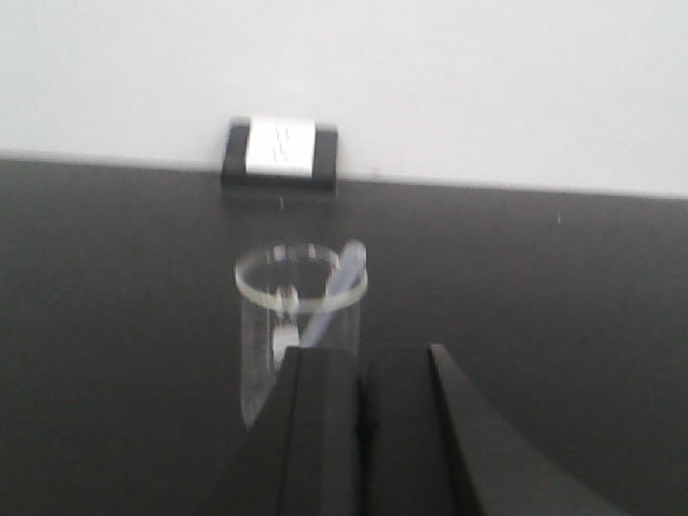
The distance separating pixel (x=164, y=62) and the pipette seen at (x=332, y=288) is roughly 60.3 cm.
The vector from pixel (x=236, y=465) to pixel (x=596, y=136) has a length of 86.5 cm.
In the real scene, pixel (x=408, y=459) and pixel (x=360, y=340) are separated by 40.9 cm, point to point.
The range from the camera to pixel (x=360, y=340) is 49.1 cm.
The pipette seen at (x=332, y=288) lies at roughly 33.8 cm from the camera.
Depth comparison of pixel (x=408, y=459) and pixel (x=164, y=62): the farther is pixel (x=164, y=62).
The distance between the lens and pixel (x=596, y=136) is 84.8 cm.
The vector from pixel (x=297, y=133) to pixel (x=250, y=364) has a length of 52.1 cm.
